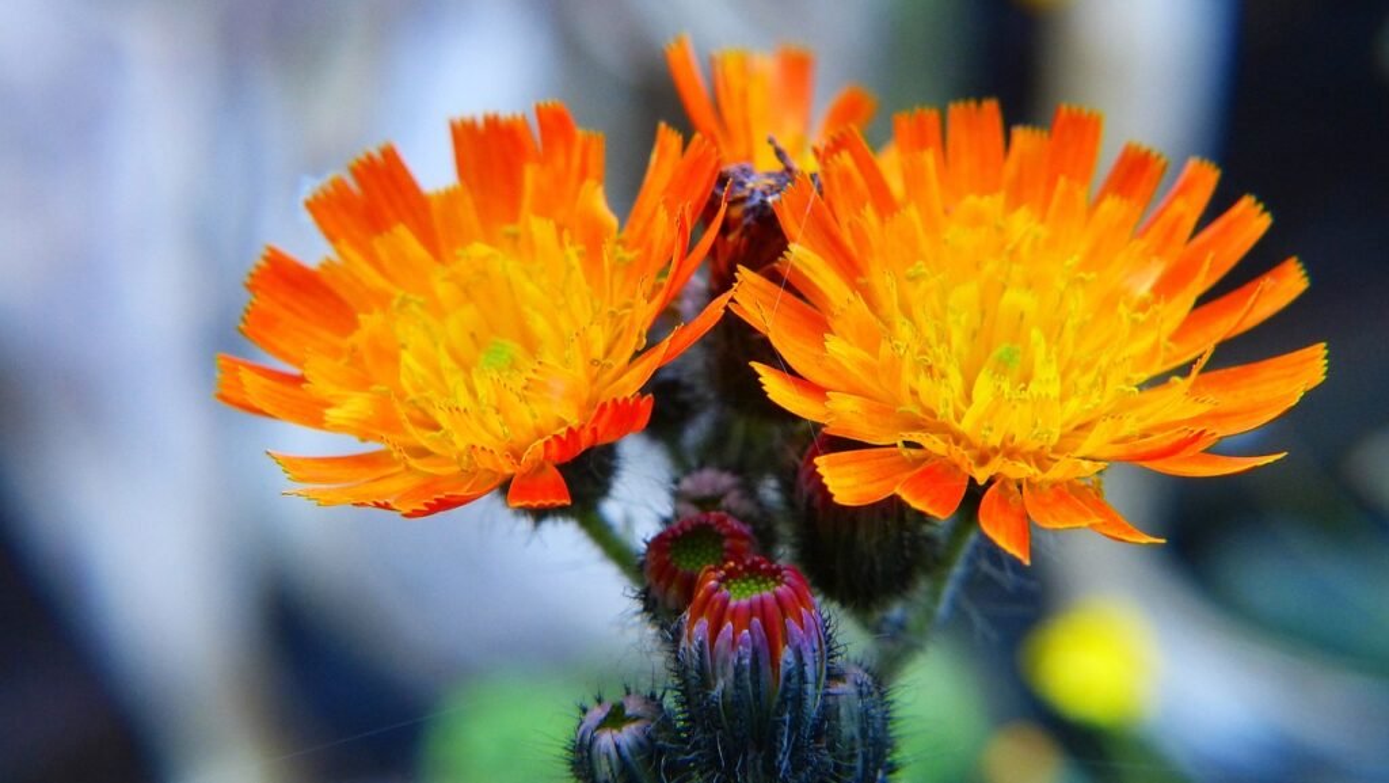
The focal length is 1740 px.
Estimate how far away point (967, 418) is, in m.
0.062
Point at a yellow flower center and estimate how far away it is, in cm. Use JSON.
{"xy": [1004, 331], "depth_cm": 6.6}
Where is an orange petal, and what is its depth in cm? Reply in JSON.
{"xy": [1236, 312], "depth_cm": 6.5}
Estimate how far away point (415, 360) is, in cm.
6.7
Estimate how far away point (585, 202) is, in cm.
6.7
